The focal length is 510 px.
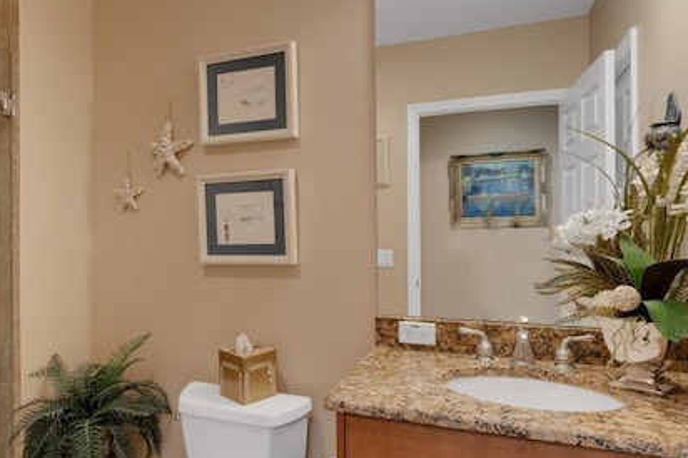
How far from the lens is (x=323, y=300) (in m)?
1.85

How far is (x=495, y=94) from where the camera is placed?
168 cm

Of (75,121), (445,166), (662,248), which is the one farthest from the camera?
(75,121)

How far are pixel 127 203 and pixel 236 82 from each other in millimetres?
702

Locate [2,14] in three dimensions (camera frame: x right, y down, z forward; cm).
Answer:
(-132, -83, 182)

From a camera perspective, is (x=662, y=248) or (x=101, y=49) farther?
(x=101, y=49)

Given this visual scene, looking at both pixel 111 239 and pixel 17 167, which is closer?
pixel 17 167

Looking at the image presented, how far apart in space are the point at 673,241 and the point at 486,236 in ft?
1.58

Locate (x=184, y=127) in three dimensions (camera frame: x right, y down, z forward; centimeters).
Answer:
(-66, -41, 202)

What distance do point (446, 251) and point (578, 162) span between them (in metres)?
0.46

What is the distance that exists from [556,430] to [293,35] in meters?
1.50

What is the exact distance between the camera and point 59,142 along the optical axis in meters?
1.99

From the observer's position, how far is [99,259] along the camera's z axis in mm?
2149

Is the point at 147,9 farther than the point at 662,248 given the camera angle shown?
Yes

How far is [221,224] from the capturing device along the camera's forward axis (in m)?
1.95

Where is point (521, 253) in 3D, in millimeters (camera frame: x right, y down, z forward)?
(541, 75, 1688)

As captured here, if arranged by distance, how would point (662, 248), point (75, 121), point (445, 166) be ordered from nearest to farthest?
point (662, 248) < point (445, 166) < point (75, 121)

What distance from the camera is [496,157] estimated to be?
5.51ft

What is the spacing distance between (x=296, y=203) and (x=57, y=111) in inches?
42.7

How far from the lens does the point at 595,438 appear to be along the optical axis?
1054 millimetres

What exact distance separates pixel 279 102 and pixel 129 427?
133 centimetres

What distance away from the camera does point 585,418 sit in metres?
1.14

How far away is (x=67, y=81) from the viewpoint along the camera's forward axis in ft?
6.66
